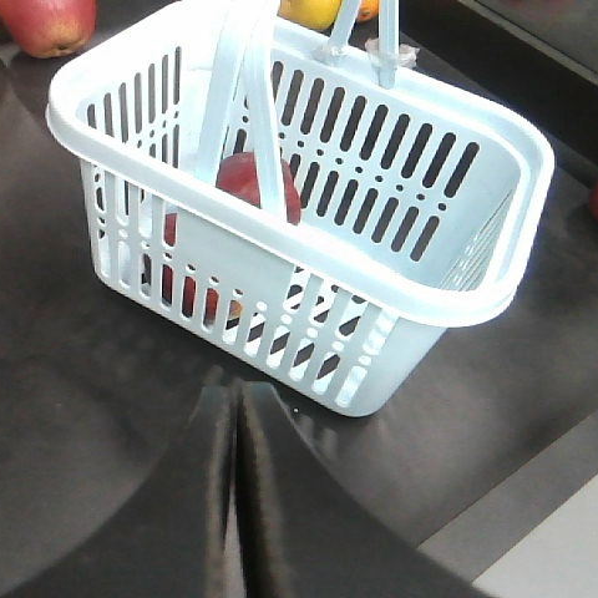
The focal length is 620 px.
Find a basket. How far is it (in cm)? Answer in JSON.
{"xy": [390, 175], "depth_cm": 45.2}
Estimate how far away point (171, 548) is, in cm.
6.6
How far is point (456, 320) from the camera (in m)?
0.285
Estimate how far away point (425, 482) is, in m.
0.381
